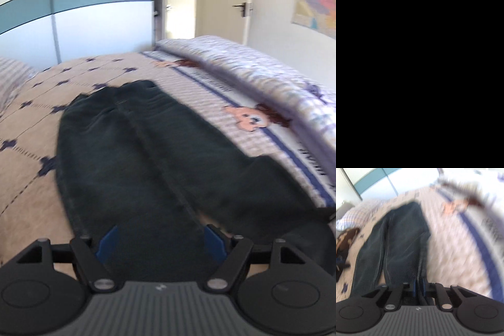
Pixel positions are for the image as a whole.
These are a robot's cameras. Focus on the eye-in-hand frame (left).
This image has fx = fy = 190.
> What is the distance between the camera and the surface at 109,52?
About 143.3 cm.
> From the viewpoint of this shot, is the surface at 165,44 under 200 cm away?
Yes.
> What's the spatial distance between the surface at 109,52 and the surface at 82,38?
About 28.2 cm.
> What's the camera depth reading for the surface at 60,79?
About 75.3 cm.
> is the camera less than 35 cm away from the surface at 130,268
Yes.
